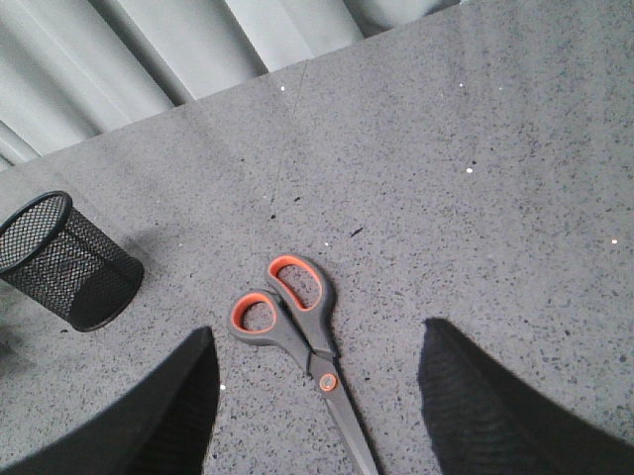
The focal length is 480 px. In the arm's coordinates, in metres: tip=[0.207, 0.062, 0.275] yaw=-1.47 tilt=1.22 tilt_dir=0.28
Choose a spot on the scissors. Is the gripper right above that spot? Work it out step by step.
Scissors: at (298, 329)
Where the gripper would land: below the image
Error right in the image ≈ -0.089 m
Error up in the image ≈ 0.130 m
Image right, in the arm's axes = (cos(yaw), sin(yaw)) = (cos(-1.47), sin(-1.47)) = (0.101, -0.995)
Image up, in the arm's axes = (-sin(yaw), cos(yaw)) = (0.995, 0.101)
Move = error right * image right + error up * image up = -0.089 * (0.101, -0.995) + 0.130 * (0.995, 0.101) = (0.120, 0.102) m
New position = tip + move = (0.207, 0.062) + (0.120, 0.102) = (0.327, 0.164) m
Distance to move = sqrt(0.120^2 + 0.102^2) = 0.157 m
Lined up (within 0.02 m)? 0.157 >= 0.02, so no
